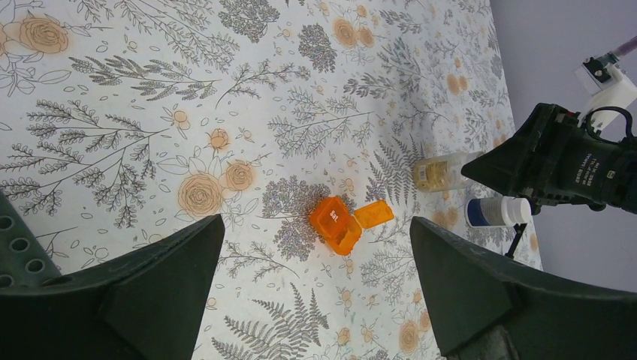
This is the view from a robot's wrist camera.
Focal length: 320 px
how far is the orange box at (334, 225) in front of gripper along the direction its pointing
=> Approx. 10 centimetres.
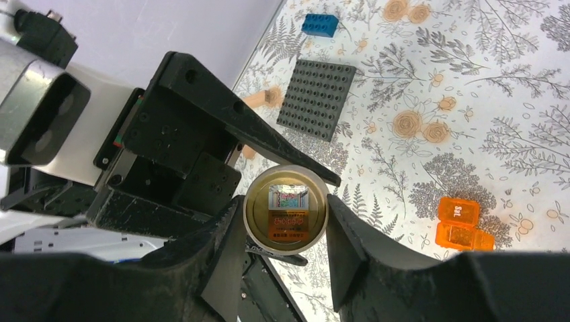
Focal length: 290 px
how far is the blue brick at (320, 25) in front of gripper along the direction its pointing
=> Approx. 43 centimetres.
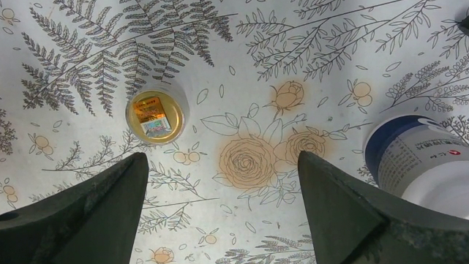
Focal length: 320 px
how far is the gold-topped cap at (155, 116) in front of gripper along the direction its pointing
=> Approx. 5 centimetres.
